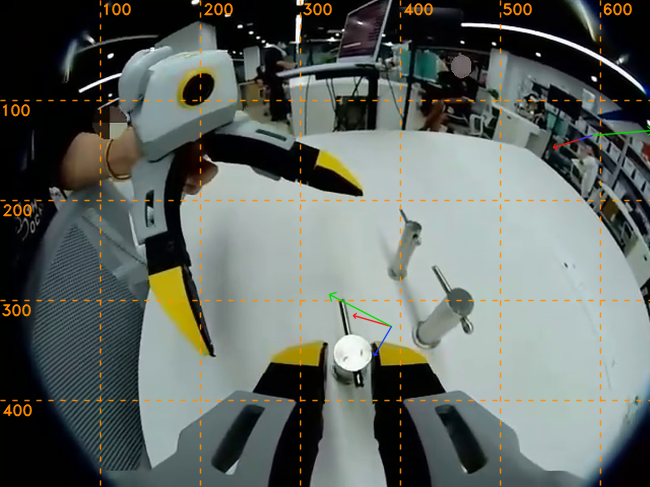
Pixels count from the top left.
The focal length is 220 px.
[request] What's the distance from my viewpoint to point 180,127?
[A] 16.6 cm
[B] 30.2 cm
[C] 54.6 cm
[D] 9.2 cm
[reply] [D]
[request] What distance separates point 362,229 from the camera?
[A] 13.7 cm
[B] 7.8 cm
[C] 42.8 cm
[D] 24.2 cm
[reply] [D]
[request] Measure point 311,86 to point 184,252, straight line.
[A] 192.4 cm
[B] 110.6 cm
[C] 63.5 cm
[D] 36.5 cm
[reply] [A]
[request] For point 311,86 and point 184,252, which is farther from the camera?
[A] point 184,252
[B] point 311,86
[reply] [B]
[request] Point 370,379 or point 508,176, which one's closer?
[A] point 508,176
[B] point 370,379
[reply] [B]
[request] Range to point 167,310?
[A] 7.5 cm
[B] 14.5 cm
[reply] [A]
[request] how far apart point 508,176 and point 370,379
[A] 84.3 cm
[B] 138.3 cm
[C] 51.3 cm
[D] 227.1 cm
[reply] [C]
